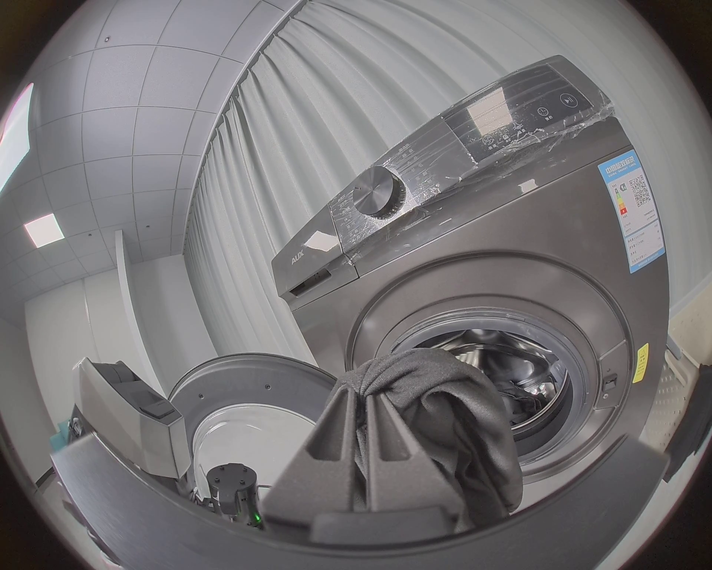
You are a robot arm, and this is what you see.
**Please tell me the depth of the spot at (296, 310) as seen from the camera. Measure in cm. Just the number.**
39.8

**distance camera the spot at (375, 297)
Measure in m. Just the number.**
0.274

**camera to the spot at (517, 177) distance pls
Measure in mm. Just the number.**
135

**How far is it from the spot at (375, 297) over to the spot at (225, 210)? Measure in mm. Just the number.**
2009

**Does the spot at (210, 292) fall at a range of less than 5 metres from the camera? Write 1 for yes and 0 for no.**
1

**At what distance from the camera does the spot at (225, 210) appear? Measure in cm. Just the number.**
159.9

